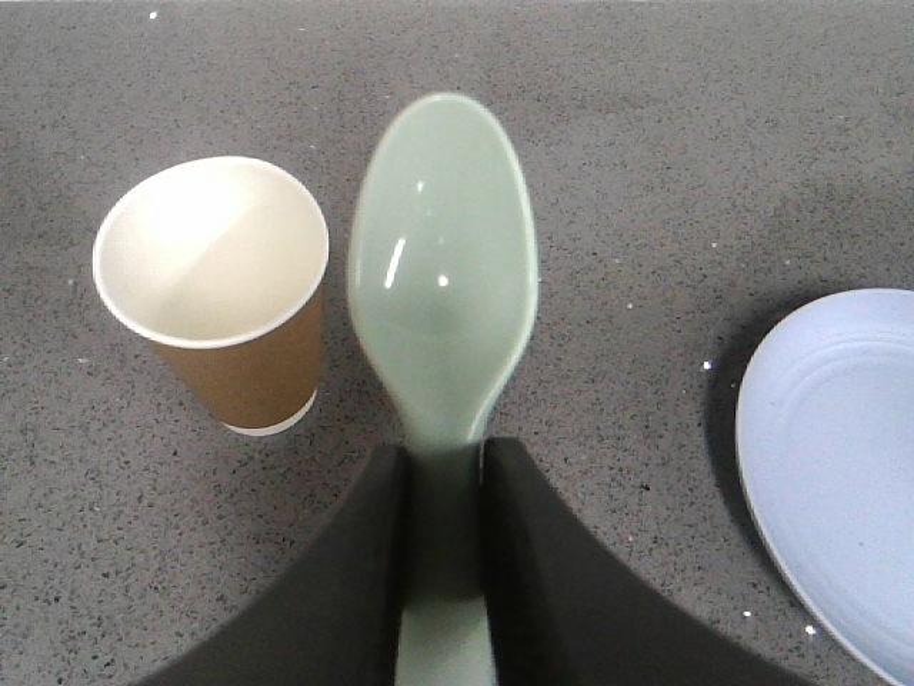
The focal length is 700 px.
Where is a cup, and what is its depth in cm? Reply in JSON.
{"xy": [222, 286], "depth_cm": 33.5}
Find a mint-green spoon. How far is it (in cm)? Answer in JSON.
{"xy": [444, 273], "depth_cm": 12.5}
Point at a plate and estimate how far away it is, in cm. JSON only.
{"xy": [843, 458], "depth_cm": 37.2}
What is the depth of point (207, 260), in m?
0.321
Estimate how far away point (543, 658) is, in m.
0.069
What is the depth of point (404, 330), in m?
0.124
